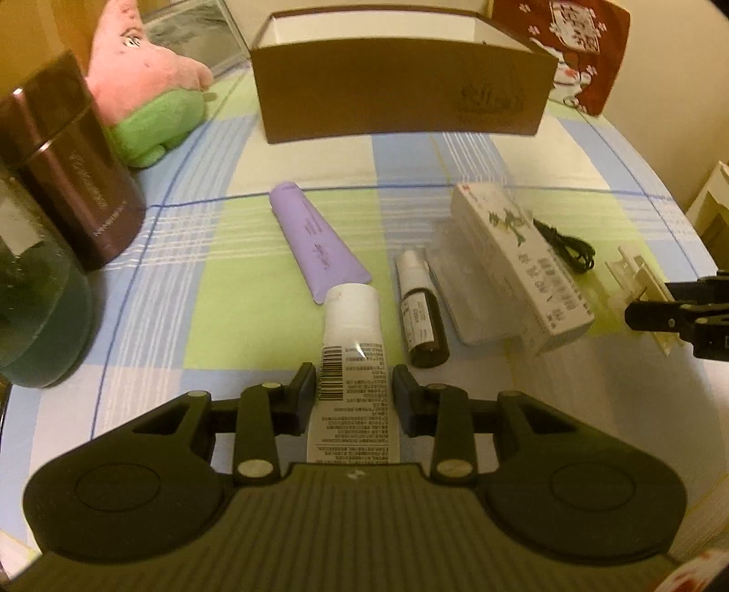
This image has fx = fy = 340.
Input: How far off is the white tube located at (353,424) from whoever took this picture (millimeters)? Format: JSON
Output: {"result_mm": 127}
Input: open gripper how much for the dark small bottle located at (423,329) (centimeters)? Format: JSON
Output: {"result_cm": 2.4}
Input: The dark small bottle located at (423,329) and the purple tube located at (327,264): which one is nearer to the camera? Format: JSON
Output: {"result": "dark small bottle"}
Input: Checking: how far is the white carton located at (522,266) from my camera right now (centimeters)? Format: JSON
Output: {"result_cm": 18.1}
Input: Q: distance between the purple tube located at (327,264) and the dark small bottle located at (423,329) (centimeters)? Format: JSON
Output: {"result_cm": 8.7}
